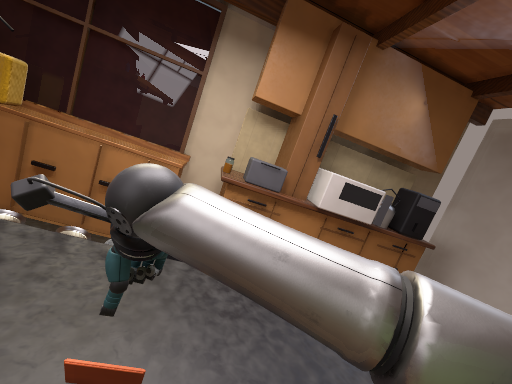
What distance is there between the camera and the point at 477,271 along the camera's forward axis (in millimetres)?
2766

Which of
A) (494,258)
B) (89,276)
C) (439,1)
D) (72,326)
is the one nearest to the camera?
(72,326)

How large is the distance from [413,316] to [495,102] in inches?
151.05

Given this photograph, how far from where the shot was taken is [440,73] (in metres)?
2.529

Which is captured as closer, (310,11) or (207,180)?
(310,11)

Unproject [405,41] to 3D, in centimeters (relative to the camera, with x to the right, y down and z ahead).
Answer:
(141.4, -142.3, 222.9)

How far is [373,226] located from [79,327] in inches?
91.92

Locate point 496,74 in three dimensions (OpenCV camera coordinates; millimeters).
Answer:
(2268, -1108, 2223)

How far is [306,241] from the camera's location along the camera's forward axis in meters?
0.174

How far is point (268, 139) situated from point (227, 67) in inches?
33.81

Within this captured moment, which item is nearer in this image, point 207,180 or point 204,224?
point 204,224

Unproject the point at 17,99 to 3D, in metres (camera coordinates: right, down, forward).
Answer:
(-2.099, -0.814, 2.075)

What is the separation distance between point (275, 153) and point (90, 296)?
2168 millimetres

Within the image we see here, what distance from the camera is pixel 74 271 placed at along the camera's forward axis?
2.410 feet

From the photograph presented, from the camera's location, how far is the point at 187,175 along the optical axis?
2668 mm

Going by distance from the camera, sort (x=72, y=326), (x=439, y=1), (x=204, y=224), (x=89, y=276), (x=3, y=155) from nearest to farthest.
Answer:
(x=204, y=224) < (x=72, y=326) < (x=89, y=276) < (x=439, y=1) < (x=3, y=155)

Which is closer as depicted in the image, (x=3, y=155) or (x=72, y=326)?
(x=72, y=326)

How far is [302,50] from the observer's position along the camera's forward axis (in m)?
2.109

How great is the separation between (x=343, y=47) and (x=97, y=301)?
2.347 meters

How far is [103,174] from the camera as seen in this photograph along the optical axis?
85.94 inches

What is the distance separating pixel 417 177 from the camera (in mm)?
3107

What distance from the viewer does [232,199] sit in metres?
2.072

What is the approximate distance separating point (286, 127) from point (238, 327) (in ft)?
7.068
